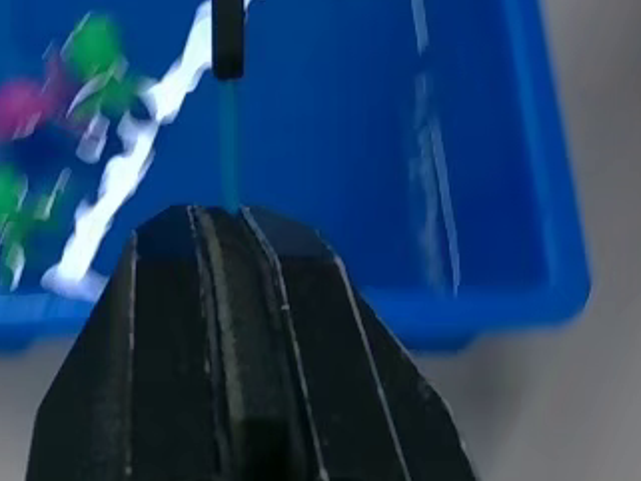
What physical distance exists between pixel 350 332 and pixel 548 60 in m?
0.176

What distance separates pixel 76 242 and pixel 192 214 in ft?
0.543

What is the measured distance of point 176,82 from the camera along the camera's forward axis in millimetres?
250

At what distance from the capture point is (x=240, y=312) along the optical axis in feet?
0.220

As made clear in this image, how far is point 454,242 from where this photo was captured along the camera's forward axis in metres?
0.249

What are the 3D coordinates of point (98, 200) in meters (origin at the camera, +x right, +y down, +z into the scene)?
(-0.069, -0.012, 0.237)

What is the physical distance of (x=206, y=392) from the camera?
0.199 ft

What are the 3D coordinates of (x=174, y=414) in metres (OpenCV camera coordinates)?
(-0.011, 0.013, 0.059)

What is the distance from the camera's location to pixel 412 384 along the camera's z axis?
0.067 meters

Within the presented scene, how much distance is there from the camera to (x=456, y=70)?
0.251m

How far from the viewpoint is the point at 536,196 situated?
0.697 ft

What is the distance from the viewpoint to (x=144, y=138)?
0.244 m

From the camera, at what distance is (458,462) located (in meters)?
0.064

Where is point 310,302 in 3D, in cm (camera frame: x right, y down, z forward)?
(-0.1, 0.5, 6.9)
